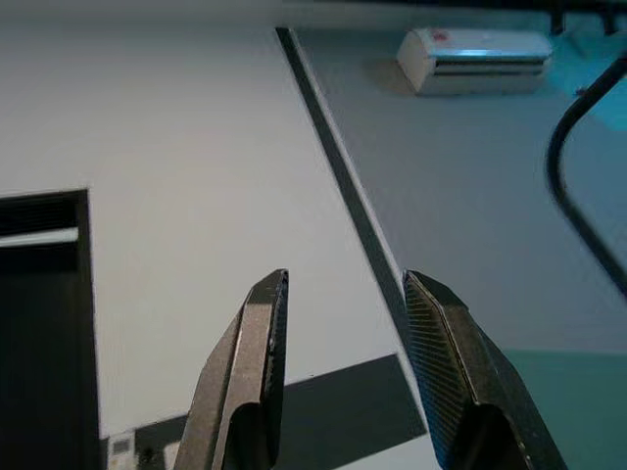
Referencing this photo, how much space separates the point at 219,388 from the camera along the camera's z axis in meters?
0.071

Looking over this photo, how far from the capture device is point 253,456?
7.2 centimetres

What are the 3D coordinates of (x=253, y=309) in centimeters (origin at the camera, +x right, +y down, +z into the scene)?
(-1.3, 1.8, 8.6)

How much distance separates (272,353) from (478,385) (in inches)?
1.51

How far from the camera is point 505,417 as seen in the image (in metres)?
0.065

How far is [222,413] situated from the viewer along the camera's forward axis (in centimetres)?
6.7

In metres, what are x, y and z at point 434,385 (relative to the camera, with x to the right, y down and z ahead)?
(0.027, 0.034, 0.084)

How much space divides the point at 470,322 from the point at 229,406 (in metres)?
0.051

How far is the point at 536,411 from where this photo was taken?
6.7 cm

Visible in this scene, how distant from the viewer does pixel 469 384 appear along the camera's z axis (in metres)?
0.070

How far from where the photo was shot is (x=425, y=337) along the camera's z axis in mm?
91

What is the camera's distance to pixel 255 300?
3.50 inches

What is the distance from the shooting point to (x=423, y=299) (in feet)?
0.310

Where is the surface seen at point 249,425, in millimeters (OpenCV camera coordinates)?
(-11, 35, 69)

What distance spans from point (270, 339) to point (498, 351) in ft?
0.150
